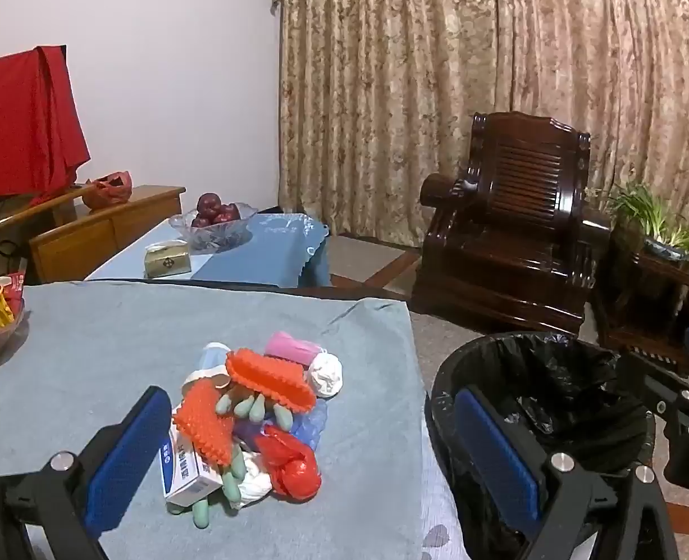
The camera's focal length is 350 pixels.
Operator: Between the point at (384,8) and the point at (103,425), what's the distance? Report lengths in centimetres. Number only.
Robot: 265.7
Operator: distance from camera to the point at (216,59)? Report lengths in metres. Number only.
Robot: 1.911
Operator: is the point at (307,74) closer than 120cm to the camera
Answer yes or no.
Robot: no
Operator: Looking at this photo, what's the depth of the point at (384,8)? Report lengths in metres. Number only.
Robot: 1.854
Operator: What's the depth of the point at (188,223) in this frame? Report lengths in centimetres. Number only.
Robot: 95.2
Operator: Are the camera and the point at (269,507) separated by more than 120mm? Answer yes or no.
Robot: yes
